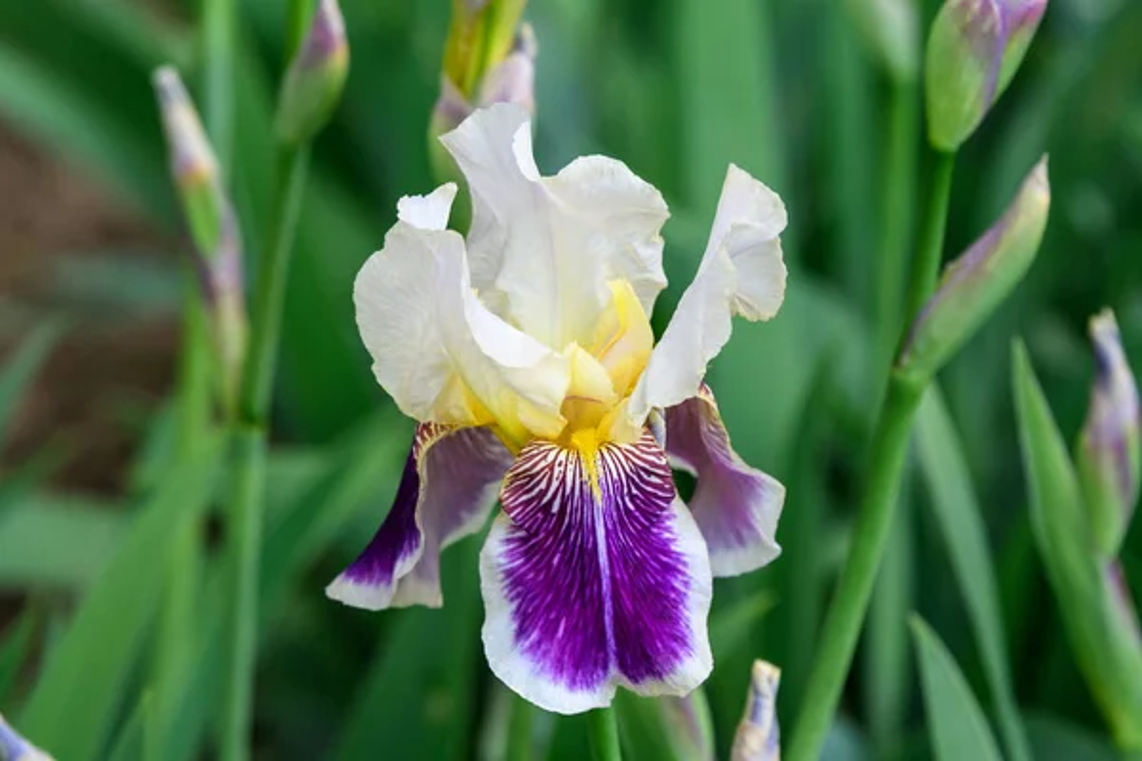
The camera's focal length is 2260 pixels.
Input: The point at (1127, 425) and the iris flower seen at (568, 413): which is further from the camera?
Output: point at (1127, 425)
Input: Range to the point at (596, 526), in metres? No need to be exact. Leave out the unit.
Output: 0.44
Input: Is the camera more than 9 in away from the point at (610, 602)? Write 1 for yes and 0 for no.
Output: 1
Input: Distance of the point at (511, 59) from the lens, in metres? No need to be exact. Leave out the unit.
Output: 0.52
